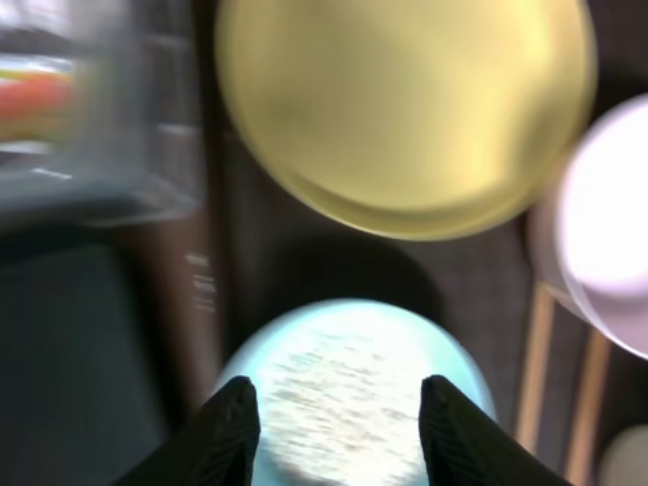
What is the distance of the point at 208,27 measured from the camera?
224 mm

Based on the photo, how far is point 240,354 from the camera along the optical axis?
227 mm

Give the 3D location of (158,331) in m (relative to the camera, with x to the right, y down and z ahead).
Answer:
(-0.083, 0.045, 0.223)

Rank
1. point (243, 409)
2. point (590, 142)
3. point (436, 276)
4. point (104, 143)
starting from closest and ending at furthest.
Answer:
point (243, 409)
point (590, 142)
point (104, 143)
point (436, 276)

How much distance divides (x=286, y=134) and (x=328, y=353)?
114mm

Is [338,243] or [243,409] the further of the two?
[338,243]

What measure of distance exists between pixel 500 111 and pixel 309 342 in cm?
16.0

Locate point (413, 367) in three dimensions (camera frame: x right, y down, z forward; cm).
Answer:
(4.5, 6.3, 21.9)

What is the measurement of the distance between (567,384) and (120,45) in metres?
0.292

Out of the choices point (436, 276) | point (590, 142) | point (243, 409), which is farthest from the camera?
point (436, 276)

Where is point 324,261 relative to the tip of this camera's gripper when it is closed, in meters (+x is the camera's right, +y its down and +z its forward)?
(-0.001, -0.024, 0.135)

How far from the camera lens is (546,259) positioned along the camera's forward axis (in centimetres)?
21.8

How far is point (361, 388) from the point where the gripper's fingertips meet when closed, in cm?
13.2

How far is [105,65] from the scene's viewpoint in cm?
21.0

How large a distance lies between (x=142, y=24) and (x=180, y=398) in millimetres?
187

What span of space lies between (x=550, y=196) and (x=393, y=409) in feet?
0.425

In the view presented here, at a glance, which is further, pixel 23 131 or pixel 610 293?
pixel 610 293

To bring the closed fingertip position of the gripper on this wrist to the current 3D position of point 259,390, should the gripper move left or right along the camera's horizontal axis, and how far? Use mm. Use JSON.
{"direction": "left", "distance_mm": 32}

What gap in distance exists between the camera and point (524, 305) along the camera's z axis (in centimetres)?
23.8

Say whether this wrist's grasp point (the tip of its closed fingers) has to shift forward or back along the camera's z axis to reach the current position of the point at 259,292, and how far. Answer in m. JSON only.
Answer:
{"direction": "forward", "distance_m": 0.133}

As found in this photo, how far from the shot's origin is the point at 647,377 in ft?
0.791

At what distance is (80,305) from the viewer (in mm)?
221

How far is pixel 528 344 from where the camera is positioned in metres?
0.238

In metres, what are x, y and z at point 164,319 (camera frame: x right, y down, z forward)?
(-0.081, 0.039, 0.223)

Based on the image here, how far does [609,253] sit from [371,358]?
14.3cm

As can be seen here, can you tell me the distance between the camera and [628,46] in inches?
9.62

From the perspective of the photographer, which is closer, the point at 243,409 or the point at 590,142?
the point at 243,409
